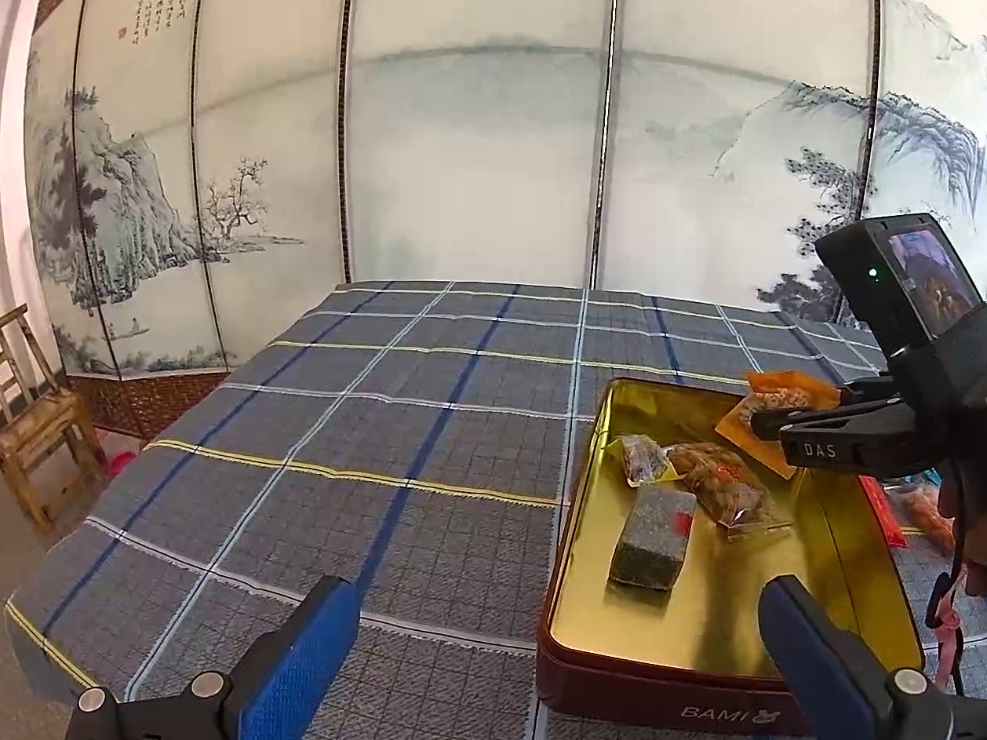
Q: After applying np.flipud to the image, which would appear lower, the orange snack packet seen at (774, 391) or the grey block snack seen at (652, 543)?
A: the orange snack packet
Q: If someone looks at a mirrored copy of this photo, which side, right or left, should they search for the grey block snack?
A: left
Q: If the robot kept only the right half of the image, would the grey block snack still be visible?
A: yes
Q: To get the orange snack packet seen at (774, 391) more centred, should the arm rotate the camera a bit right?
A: yes
